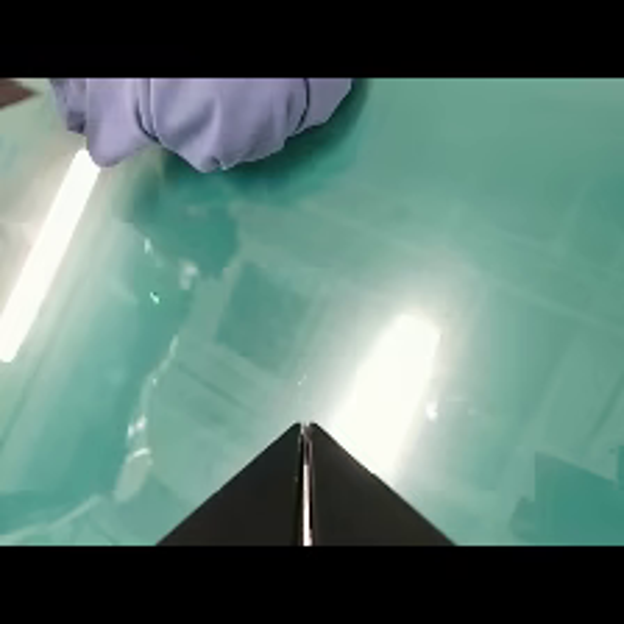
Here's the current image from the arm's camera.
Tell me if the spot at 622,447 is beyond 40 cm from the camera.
no
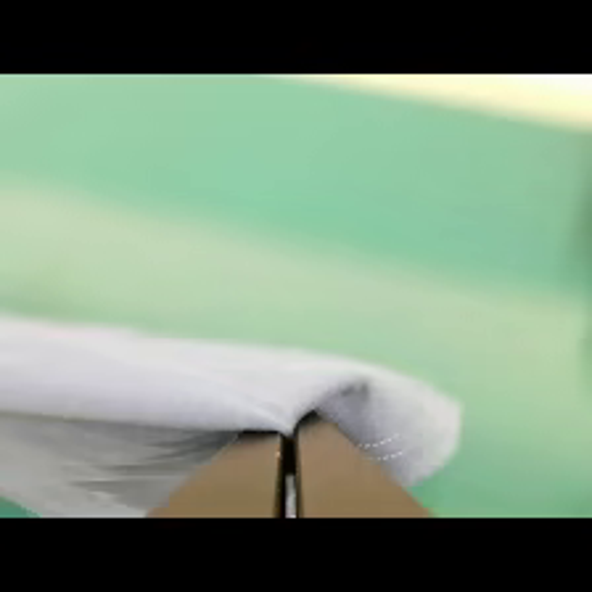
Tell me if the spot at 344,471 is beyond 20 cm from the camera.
no
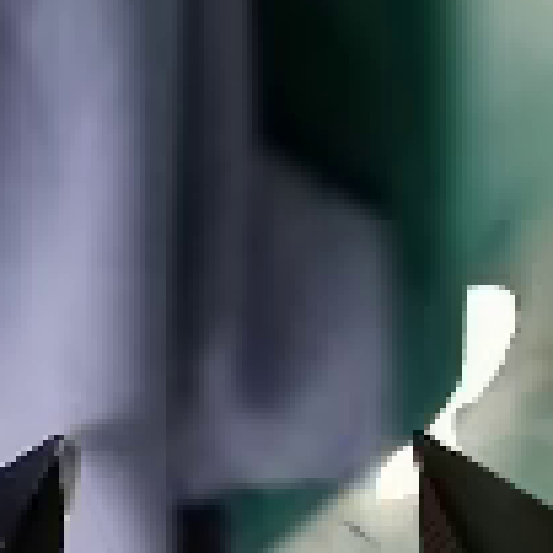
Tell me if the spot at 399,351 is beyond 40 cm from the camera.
no
